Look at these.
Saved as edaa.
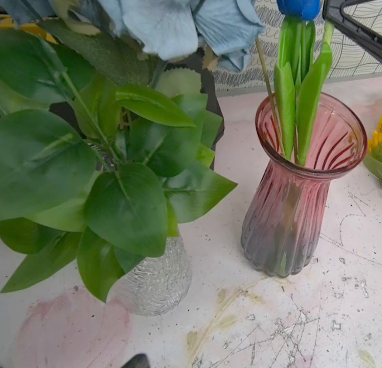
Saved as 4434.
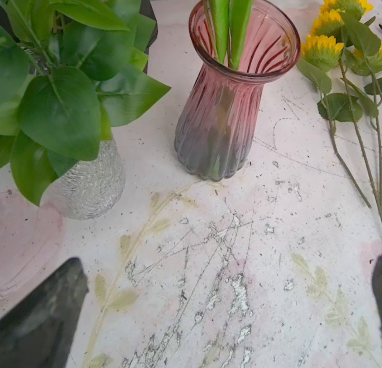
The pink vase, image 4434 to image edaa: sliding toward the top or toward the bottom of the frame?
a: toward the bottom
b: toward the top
a
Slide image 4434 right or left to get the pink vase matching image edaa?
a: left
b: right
b
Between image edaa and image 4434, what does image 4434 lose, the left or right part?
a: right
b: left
b
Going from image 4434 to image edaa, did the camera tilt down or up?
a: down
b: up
b
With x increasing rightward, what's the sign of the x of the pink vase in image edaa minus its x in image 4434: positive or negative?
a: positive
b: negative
a
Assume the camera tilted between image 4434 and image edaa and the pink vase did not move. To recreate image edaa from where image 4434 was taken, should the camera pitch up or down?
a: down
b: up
b
